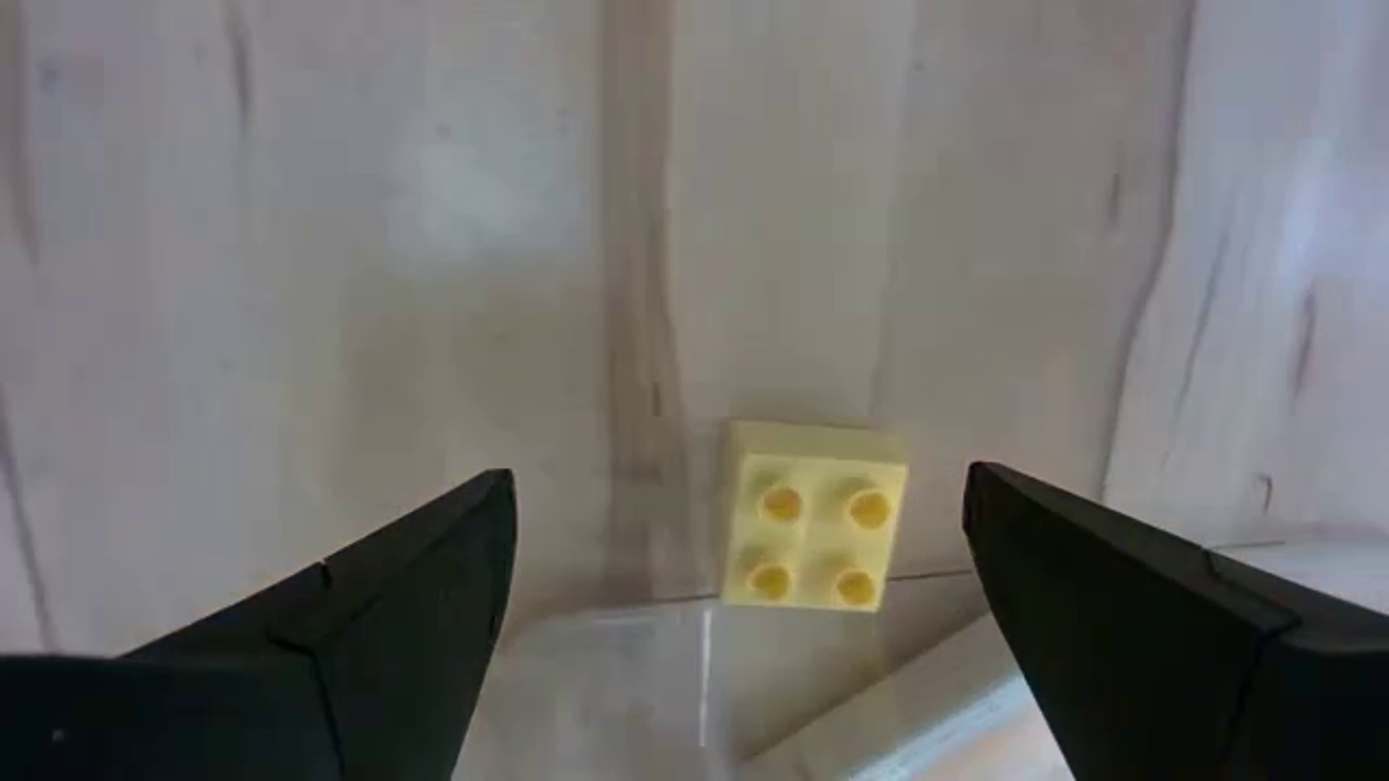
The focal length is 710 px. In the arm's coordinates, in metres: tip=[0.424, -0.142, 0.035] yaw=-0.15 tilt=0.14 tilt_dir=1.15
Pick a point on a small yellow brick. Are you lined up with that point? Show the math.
Small yellow brick: pixel (817, 476)
Where the gripper would land: (731, 422)
Offset right in the picture ≈ 0.016 m
Offset up in the picture ≈ -0.009 m
Picture right, in the arm's axes = (cos(yaw), sin(yaw)) = (cos(-0.15), sin(-0.15)) = (0.989, -0.149)
Picture up, in the arm's axes = (-sin(yaw), cos(yaw)) = (0.149, 0.989)
Move = offset right * picture right + offset up * picture up = 0.016 * (0.989, -0.149) + (-0.009) * (0.149, 0.989) = (0.014, -0.011) m
Target = tip + move = (0.424, -0.142) + (0.014, -0.011) = (0.438, -0.153) m
Length of the move = sqrt(0.014^2 + (-0.011)^2) = 0.018 m
Lined up (within 0.02 m)? 0.018 < 0.02, so yes
